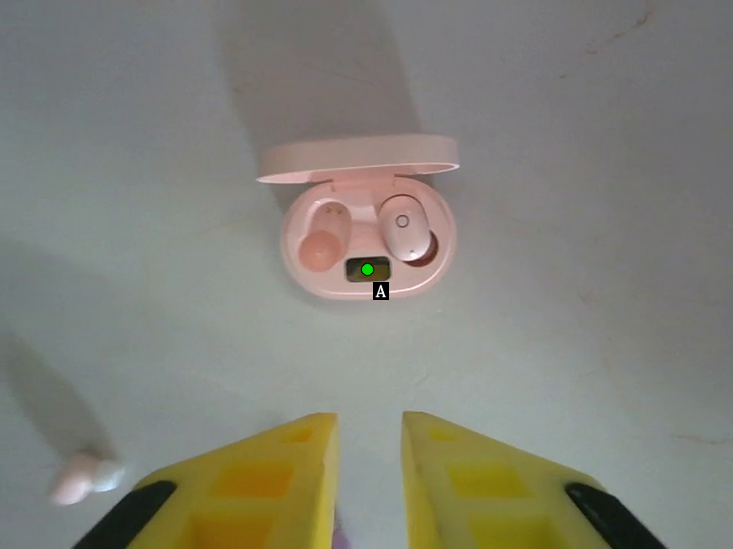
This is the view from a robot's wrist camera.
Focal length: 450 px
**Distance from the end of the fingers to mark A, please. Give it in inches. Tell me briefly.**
2.7 in in a straight line.

